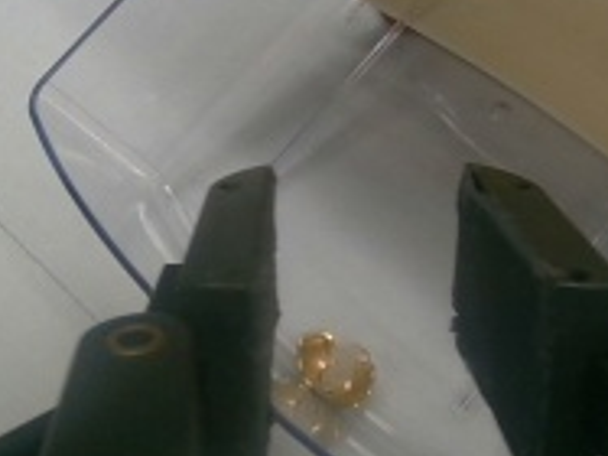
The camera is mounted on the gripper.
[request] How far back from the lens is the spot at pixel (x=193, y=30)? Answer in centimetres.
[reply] Depth: 21.8 centimetres.
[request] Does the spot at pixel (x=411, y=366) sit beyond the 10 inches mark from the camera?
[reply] Nope.
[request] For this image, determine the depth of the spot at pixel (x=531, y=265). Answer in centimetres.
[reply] Looks like 7.8 centimetres.
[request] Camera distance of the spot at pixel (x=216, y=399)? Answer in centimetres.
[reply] Roughly 7.9 centimetres from the viewpoint.
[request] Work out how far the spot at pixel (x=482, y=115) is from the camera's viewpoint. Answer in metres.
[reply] About 0.200 metres from the camera.
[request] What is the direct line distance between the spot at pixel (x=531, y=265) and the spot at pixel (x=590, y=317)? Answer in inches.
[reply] That's roughly 0.3 inches.
